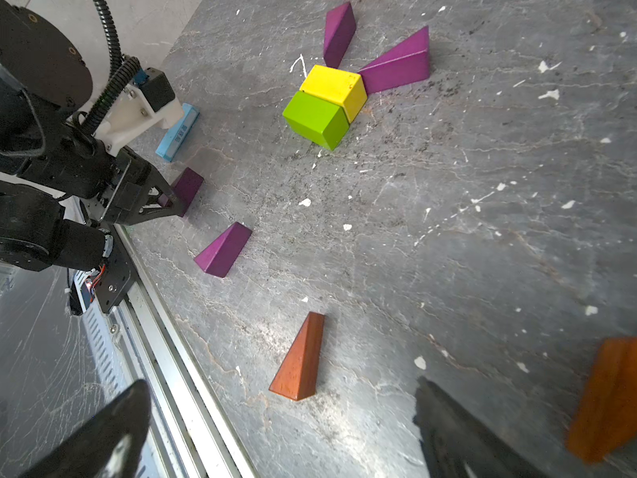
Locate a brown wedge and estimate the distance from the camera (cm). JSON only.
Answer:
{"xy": [302, 359], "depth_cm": 19.6}

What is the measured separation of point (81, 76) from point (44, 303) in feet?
1.474

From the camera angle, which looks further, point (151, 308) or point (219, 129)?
point (219, 129)

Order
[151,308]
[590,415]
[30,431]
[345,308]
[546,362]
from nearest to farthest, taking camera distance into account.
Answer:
1. [590,415]
2. [546,362]
3. [345,308]
4. [151,308]
5. [30,431]

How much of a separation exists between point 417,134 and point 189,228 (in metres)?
0.275

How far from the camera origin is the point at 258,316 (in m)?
0.253

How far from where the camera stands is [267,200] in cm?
29.1

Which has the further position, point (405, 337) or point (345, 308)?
point (345, 308)

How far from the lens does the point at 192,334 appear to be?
0.910 ft

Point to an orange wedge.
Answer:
(631, 393)

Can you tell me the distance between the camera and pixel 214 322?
0.270 metres

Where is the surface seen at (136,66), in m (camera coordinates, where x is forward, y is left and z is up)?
(0.210, 0.154, 0.136)

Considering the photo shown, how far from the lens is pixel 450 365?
0.189 m

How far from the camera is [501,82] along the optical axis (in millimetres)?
232

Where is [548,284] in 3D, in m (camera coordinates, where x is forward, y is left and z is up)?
(0.184, -0.141, -0.026)

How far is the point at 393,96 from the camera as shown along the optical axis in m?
0.268

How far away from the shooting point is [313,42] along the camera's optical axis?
0.337 meters

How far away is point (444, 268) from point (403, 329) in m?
0.051

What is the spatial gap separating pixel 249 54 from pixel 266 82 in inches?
2.93
